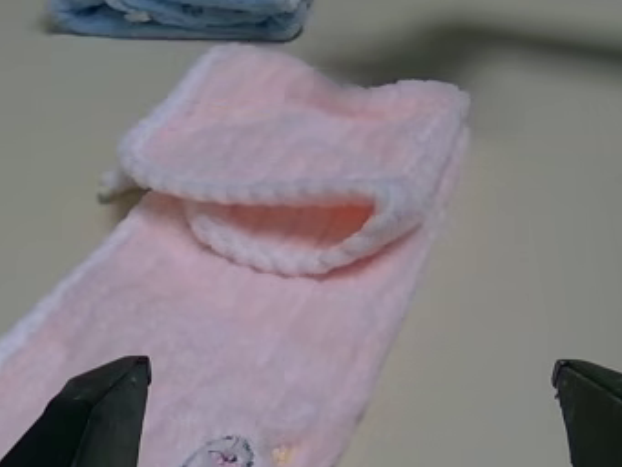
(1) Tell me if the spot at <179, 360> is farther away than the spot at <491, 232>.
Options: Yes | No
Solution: No
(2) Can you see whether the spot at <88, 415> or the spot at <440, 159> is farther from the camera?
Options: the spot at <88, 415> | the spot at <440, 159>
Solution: the spot at <440, 159>
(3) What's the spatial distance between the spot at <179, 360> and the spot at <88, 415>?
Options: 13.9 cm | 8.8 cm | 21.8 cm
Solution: 13.9 cm
